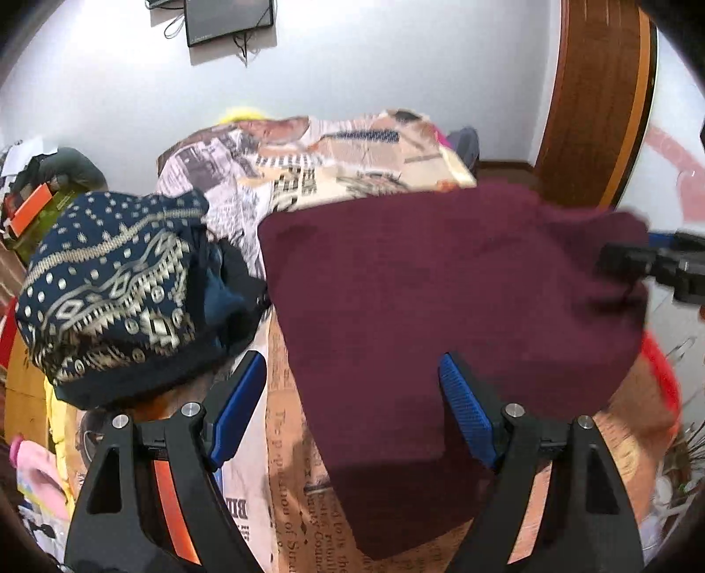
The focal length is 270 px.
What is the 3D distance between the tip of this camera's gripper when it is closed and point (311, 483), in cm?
10.9

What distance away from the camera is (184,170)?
425 mm

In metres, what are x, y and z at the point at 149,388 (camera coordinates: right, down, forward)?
(-0.184, 0.094, 0.180)

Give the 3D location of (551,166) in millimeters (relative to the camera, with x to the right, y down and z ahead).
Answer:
(1505, -897, 1492)

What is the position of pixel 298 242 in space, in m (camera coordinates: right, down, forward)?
(-0.048, -0.037, 0.232)

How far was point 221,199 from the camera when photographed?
412 millimetres

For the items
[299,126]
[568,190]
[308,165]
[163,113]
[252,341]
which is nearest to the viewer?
[252,341]

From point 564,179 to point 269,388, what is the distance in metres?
2.191

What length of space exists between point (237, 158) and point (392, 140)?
363mm

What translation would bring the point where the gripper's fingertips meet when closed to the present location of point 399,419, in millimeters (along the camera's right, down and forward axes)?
(28, 46, 15)

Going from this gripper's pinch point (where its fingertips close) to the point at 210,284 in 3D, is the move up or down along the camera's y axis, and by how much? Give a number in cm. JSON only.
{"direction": "up", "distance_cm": 3.5}

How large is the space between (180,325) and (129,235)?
11.8cm

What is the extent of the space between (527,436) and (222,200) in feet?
1.588

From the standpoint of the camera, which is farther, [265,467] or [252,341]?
[252,341]

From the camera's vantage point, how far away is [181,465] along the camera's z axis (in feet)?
0.151

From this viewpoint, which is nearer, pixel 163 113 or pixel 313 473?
pixel 313 473

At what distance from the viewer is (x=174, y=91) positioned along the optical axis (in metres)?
0.810

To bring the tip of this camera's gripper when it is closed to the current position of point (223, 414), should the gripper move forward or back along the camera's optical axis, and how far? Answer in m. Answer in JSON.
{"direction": "back", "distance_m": 0.060}

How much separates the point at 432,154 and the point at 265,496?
0.727 m

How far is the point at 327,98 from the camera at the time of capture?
3.647ft

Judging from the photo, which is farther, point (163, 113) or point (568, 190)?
point (568, 190)

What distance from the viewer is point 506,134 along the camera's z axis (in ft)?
4.938

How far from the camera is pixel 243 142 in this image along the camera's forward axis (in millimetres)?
503

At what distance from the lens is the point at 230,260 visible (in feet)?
1.107

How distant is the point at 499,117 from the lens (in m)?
1.392

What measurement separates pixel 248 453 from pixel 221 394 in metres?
0.147

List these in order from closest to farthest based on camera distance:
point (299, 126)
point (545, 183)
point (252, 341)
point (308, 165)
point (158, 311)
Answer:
1. point (158, 311)
2. point (252, 341)
3. point (308, 165)
4. point (299, 126)
5. point (545, 183)
